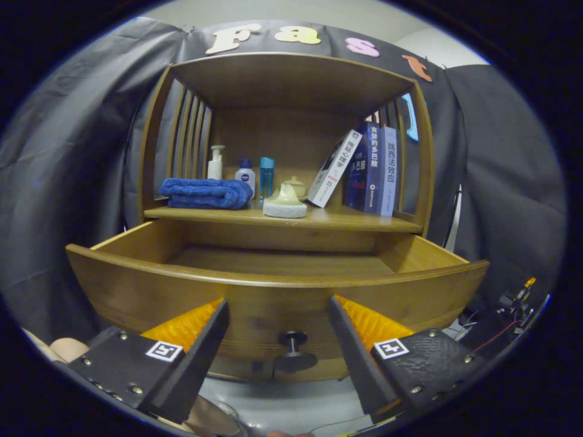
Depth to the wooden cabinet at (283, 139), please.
Somewhere near 618 millimetres.

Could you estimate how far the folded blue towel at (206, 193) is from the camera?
340 millimetres.

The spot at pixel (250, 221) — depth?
About 302 millimetres from the camera.

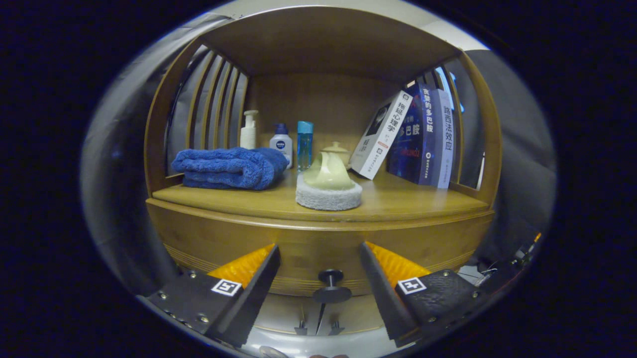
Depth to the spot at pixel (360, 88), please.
Somewhere near 429 millimetres.

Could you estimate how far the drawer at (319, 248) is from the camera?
143 millimetres.

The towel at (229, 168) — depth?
About 187 millimetres from the camera.

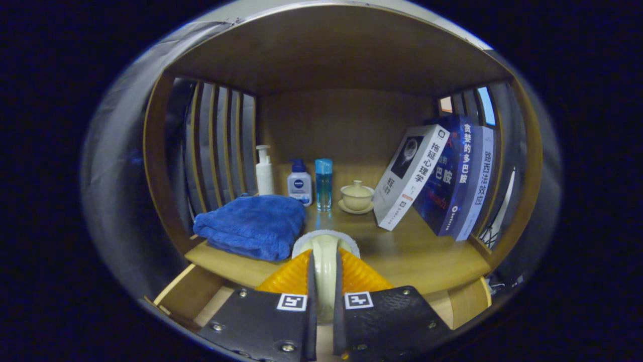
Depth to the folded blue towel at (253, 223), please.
Somewhere near 224 millimetres.

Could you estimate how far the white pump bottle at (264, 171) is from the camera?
392 millimetres.

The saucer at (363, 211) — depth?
About 361 millimetres from the camera.

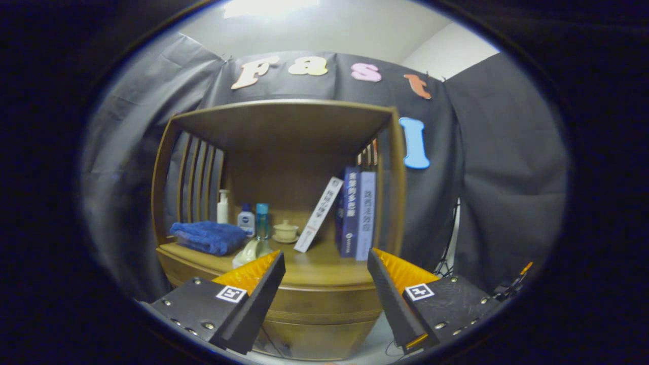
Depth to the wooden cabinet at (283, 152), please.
Somewhere near 608 millimetres.

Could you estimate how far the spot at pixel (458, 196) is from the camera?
748 millimetres.

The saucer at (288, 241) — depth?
About 475 millimetres from the camera.

